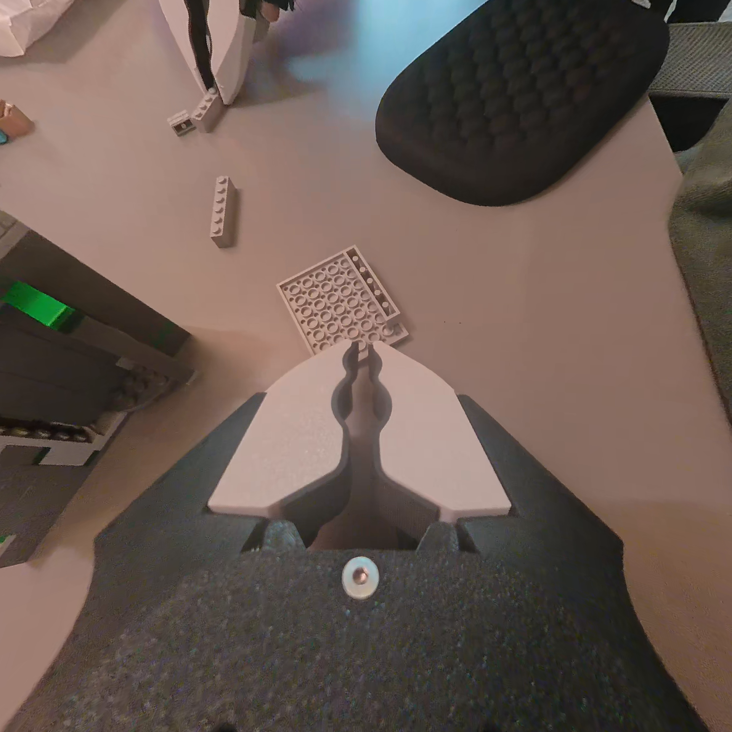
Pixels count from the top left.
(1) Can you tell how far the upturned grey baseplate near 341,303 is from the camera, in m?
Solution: Roughly 0.167m.
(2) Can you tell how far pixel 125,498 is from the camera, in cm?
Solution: 14.8cm.
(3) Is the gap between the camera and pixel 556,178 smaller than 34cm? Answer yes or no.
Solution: Yes
